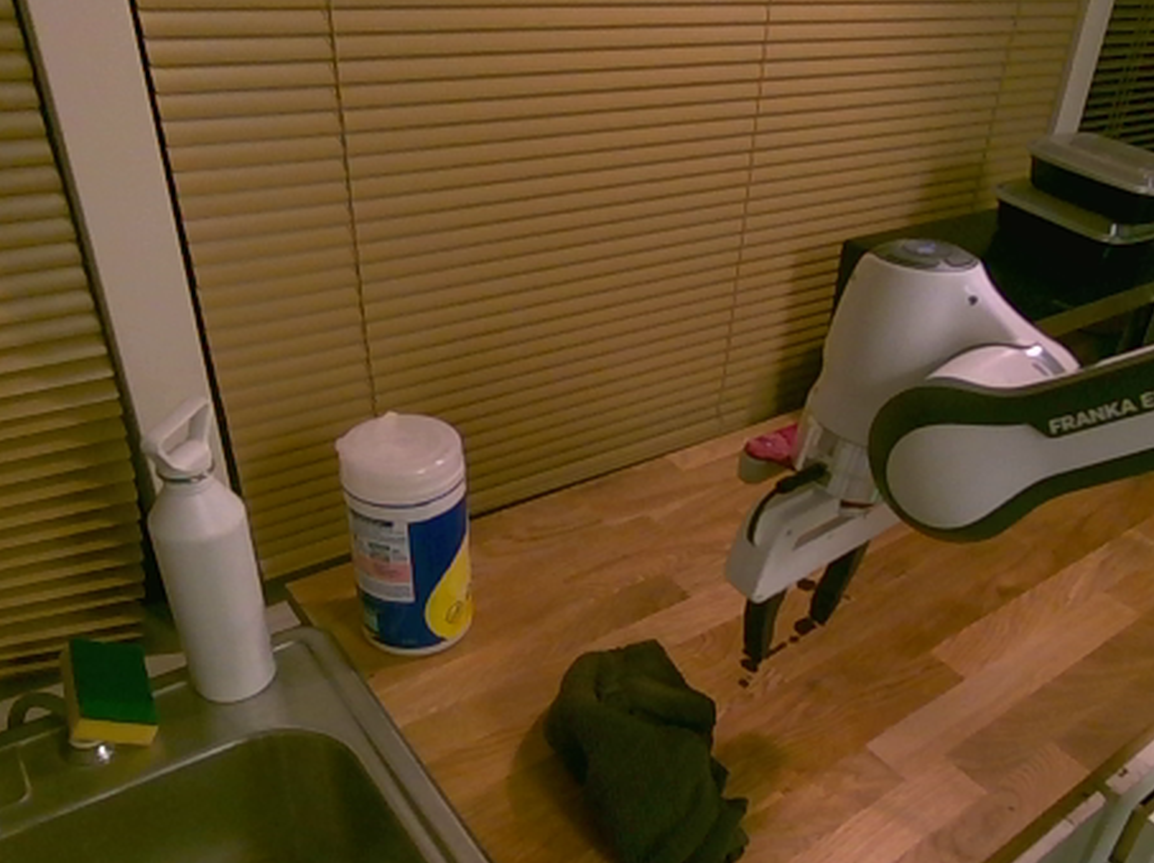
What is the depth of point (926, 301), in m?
0.643
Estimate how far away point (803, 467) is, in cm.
74.5
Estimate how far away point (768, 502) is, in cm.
69.9
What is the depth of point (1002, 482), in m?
0.569
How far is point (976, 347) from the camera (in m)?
0.656
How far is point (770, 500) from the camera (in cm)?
69.9
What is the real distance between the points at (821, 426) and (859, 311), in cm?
9.0
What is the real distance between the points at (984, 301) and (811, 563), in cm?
23.2
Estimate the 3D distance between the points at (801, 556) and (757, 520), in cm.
6.0
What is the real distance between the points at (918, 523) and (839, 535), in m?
0.174
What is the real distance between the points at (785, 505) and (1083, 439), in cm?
22.6
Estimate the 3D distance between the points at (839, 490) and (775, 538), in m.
0.061
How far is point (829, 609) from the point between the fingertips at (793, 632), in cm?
4.1
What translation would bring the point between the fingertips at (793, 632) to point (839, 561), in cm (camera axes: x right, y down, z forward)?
3.8, -6.1, -0.9
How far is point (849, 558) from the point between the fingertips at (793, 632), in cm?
8.0
